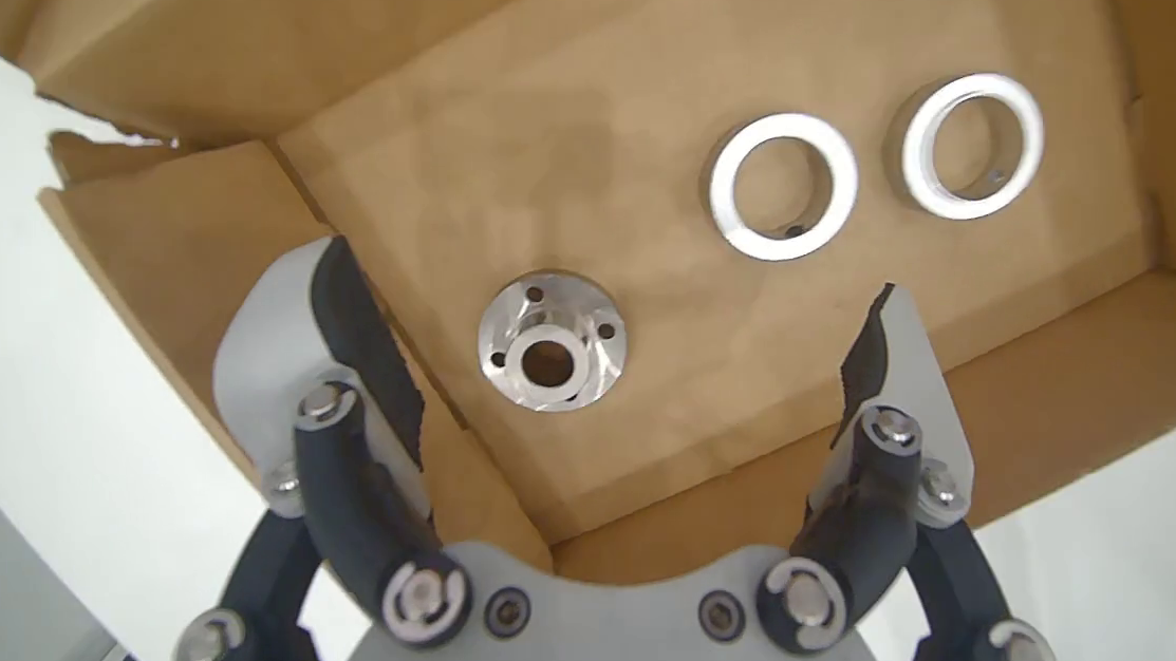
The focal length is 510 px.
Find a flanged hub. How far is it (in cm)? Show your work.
Pixel: (551, 355)
Opposite edges: (479, 342), (626, 342)
Apparent span = 626 - 479 = 147 px
True span ~ 5.5 cm
Distance from the camera = focal length * true span / apparent span = 510 * 5.5 / 147 = 19.1 cm
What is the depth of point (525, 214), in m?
0.185
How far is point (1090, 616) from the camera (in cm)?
25.2
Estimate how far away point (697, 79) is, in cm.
17.5
